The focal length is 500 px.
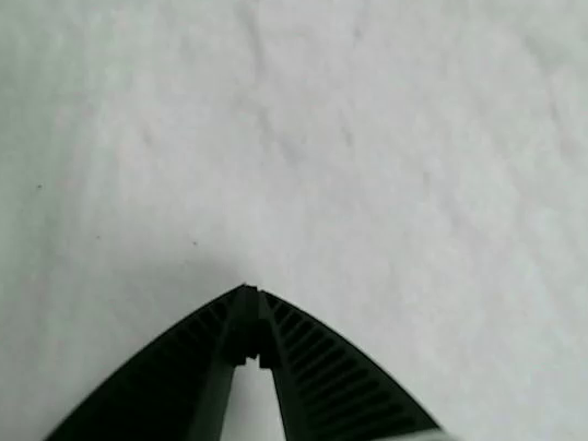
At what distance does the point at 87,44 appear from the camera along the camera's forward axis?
0.158 m

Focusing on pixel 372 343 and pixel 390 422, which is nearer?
pixel 390 422

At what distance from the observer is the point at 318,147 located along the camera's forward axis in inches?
6.30

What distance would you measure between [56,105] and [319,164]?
86mm

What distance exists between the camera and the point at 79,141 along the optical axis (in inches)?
6.13

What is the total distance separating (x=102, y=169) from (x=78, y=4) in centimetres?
5.4

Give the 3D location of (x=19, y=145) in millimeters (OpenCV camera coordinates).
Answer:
(-88, -24, 156)

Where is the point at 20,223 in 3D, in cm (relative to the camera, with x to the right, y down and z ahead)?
(-8.7, 0.1, 15.5)

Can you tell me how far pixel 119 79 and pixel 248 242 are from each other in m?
0.067

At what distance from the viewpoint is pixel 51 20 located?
0.519 feet

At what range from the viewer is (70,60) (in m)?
0.157

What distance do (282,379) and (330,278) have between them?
0.058 m

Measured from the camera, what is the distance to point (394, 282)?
159mm

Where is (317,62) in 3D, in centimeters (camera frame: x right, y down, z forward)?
(0.8, -5.1, 16.2)

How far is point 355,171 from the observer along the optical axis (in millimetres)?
161

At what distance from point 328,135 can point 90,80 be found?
7.8cm

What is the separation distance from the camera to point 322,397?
0.306ft

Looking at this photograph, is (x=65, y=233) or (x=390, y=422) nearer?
(x=390, y=422)

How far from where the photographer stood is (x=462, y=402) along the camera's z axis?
0.512 ft

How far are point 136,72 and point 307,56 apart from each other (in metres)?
0.055

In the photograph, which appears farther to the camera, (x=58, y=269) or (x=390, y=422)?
(x=58, y=269)
